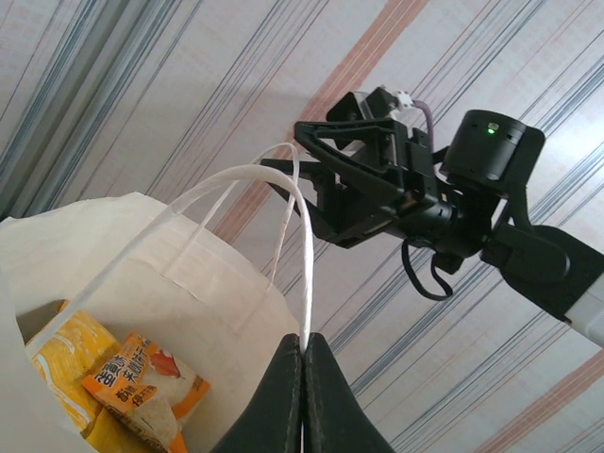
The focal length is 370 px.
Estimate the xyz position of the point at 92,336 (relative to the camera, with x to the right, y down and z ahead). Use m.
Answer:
(-0.136, 0.075, 0.242)

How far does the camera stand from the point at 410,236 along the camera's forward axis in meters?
0.302

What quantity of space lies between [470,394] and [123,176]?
23.22 inches

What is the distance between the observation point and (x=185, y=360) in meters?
0.297

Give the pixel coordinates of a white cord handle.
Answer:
[308, 246]

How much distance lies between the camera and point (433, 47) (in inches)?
16.94

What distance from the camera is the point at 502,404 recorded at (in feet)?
1.783

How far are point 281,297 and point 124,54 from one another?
37.4cm

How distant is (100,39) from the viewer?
17.01 inches

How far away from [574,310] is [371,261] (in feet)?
0.824

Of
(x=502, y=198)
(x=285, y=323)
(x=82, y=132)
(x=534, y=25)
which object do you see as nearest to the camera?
(x=285, y=323)

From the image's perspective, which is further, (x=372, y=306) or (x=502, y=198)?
(x=372, y=306)

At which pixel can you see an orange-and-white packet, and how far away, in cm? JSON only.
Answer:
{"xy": [142, 378], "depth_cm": 23.7}

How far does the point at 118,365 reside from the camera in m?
0.231

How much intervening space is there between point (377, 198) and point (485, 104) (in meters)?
0.287

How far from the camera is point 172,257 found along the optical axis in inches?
11.09

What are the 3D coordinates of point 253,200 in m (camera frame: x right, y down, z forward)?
(-0.060, -0.031, 0.493)

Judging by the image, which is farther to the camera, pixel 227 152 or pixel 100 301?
pixel 227 152

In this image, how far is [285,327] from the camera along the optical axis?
10.62 inches
